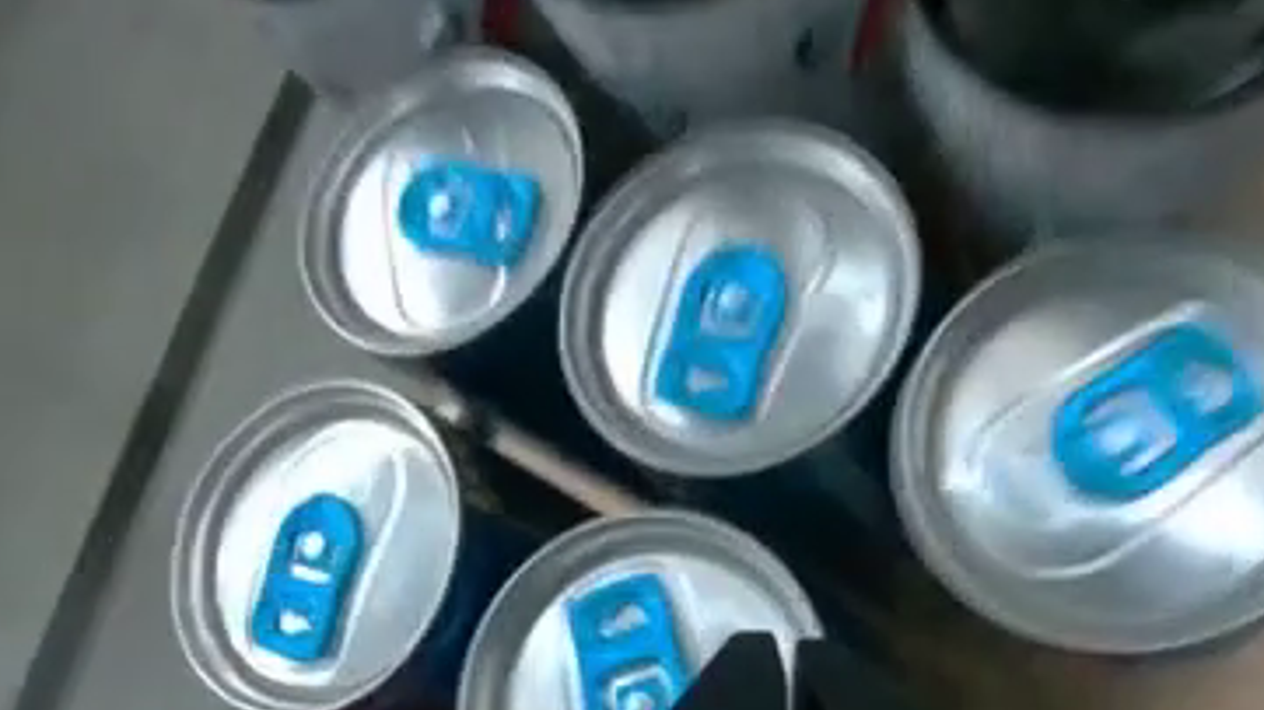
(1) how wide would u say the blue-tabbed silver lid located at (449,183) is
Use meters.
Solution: 0.050m
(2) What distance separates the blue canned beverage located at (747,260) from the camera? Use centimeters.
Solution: 15.5cm
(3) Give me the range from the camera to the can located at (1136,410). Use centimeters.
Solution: 13.2cm
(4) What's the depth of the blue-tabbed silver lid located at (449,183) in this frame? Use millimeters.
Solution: 176mm
